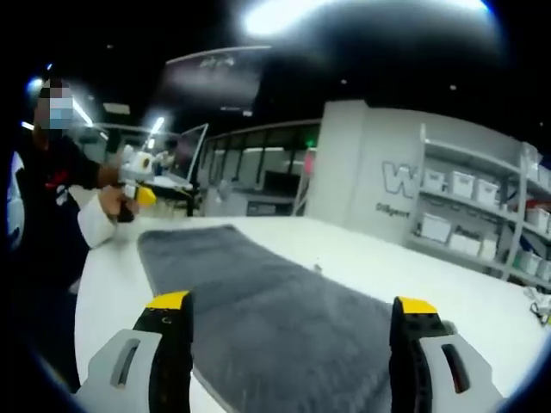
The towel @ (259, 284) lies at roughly 0.33 m from the camera.
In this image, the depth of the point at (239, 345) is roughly 0.17 m.
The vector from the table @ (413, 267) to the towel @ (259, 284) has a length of 0.59 m.
